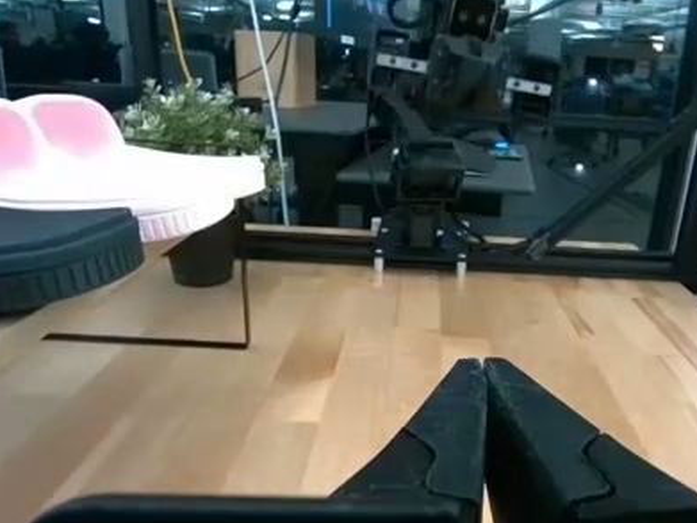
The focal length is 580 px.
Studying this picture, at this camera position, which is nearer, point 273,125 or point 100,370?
point 100,370

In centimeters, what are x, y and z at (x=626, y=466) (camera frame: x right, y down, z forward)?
(3.1, 2.3, 6.0)

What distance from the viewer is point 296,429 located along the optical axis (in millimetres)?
423

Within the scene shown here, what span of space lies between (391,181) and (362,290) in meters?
0.151

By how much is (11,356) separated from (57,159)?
243 millimetres

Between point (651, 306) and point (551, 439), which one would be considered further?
point (651, 306)

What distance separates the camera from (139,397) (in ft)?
1.537

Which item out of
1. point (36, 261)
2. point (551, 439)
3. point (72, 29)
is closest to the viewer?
point (551, 439)

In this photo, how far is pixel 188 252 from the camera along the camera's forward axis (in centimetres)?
69.3

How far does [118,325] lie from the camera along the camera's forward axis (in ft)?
1.964

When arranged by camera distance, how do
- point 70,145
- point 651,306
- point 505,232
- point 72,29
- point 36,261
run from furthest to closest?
point 72,29 → point 505,232 → point 651,306 → point 70,145 → point 36,261

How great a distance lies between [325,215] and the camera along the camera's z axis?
1.146 meters

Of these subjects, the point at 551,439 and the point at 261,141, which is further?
the point at 261,141

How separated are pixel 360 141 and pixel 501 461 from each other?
105.6 centimetres

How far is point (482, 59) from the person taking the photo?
0.519 metres

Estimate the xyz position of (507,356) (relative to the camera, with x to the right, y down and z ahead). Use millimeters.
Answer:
(150, 89, 529)

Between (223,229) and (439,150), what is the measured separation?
0.272m

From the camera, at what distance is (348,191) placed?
1117 mm

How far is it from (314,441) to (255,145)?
36.3 cm

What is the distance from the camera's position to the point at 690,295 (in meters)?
0.696

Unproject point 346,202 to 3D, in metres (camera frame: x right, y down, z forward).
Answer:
(0.001, -0.113, 1.131)

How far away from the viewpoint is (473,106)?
0.542m

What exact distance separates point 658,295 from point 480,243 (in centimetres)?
24.5
